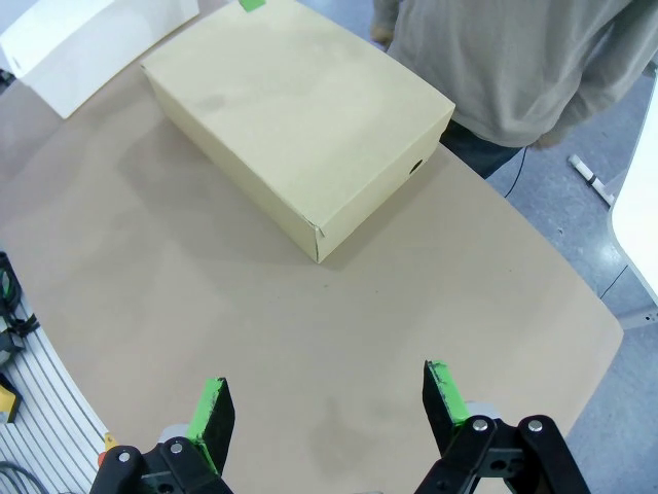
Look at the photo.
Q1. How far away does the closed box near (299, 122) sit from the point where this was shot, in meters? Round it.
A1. 0.37m.

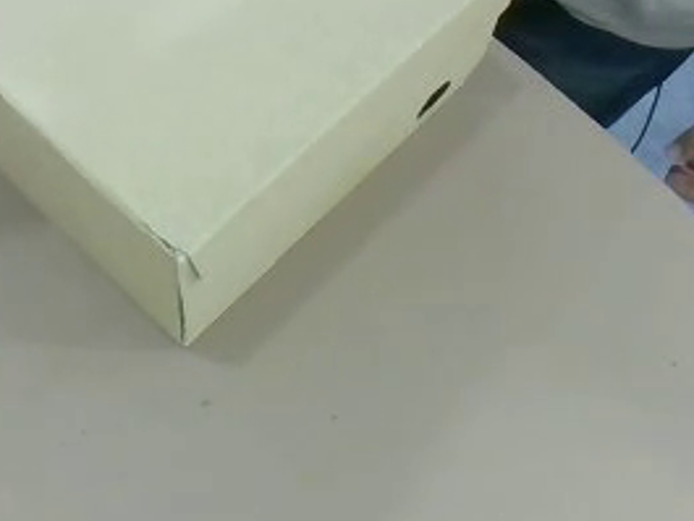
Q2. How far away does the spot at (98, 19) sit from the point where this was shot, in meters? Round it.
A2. 0.36m.

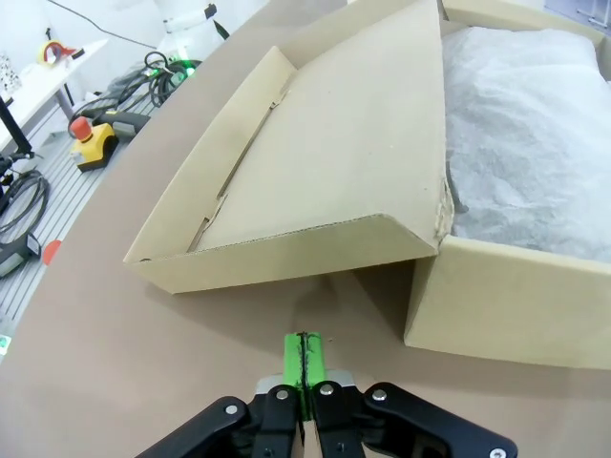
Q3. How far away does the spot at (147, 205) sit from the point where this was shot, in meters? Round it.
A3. 0.32m.

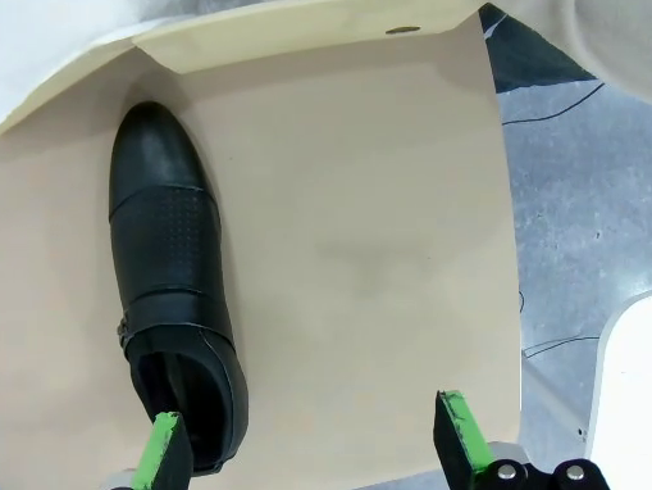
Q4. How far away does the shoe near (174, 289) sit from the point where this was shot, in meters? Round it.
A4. 0.29m.

